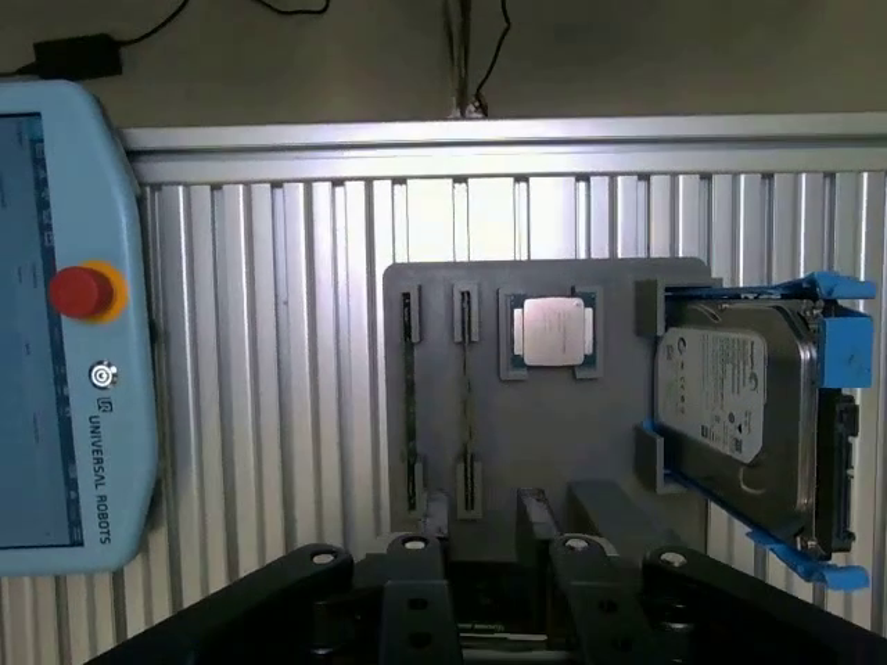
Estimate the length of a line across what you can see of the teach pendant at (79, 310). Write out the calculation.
True span ≈ 29.5 cm
Edges: (79, 85), (79, 572)
Span in pixels = 572 − 85 = 487 px
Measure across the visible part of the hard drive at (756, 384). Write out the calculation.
True span ≈ 10.0 cm
Edges: (756, 299), (756, 527)
Span in pixels = 527 − 299 = 228 px
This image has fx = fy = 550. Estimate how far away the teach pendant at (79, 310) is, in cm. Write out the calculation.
Distance from the camera = focal length × true span / span in pixels = 550 × 29.5 / 487 = 33.3 cm
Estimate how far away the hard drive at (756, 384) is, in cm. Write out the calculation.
Distance from the camera = focal length × true span / span in pixels = 550 × 10.0 / 228 = 24.1 cm
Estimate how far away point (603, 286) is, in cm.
34.9
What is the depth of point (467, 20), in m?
0.550
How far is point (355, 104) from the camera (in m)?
1.206
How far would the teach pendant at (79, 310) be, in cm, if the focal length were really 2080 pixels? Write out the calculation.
Distance from the camera = focal length × true span / span in pixels = 2080 × 29.5 / 487 = 126.0 cm
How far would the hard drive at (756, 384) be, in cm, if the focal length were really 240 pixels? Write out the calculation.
Distance from the camera = focal length × true span / span in pixels = 240 × 10.0 / 228 = 10.5 cm
